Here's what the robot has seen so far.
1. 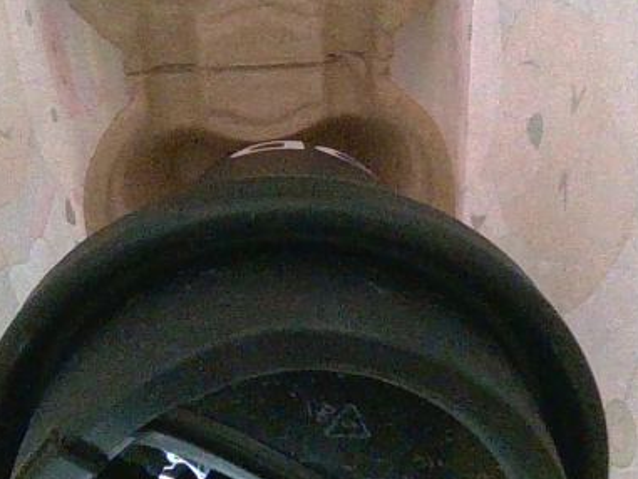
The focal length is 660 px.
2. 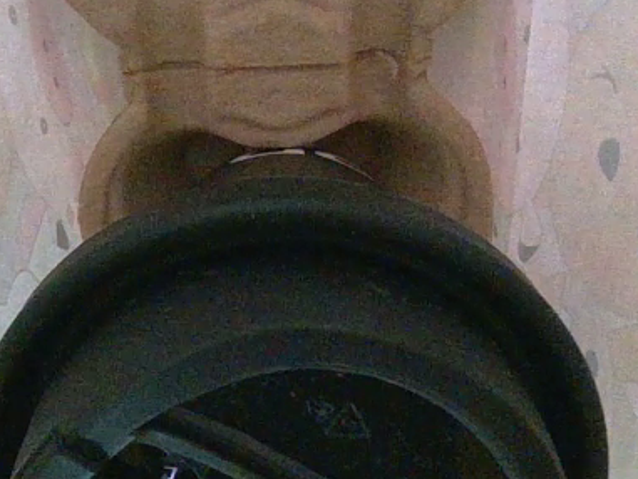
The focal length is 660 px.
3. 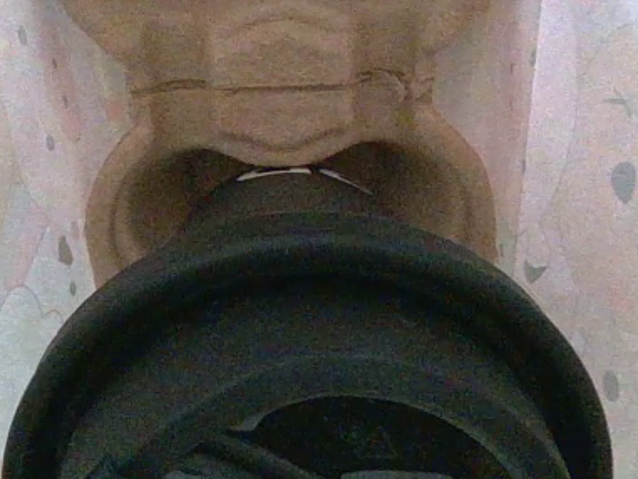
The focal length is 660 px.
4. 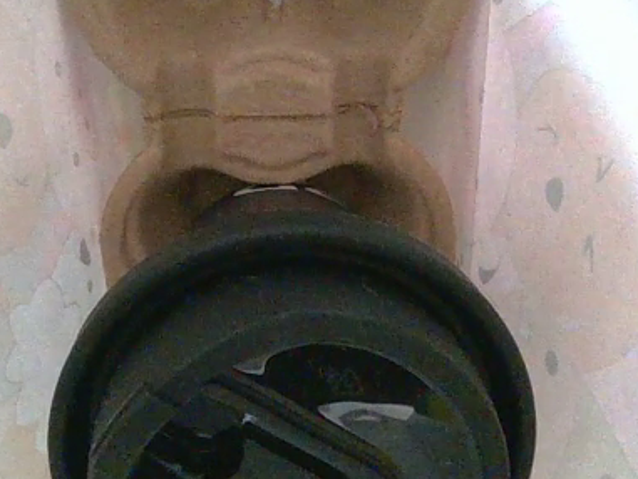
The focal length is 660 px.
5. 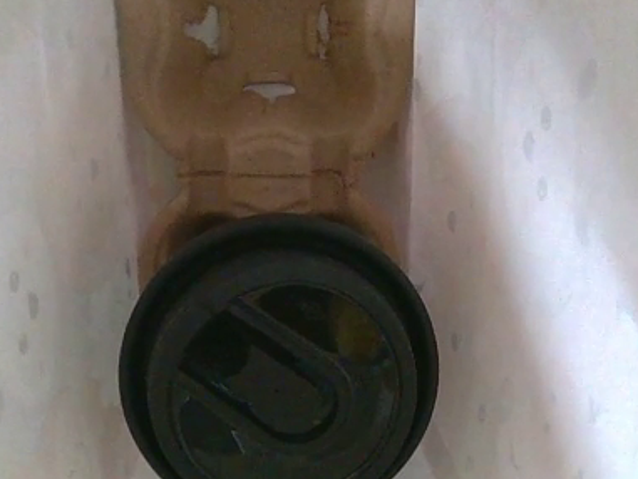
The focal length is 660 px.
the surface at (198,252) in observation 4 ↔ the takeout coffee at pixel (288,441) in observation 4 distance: 3.6 cm.
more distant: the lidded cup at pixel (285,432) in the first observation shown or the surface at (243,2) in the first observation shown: The surface at (243,2) in the first observation shown.
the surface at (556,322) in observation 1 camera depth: 8.4 cm.
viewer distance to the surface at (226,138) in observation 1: 20.6 cm.
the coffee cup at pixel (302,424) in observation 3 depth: 7.4 cm.
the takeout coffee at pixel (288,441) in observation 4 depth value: 10.5 cm.
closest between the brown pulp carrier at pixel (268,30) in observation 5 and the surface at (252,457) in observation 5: The surface at (252,457) in observation 5.
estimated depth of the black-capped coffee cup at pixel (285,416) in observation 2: 7.1 cm.
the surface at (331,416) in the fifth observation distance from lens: 17.1 cm.
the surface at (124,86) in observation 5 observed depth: 24.5 cm.
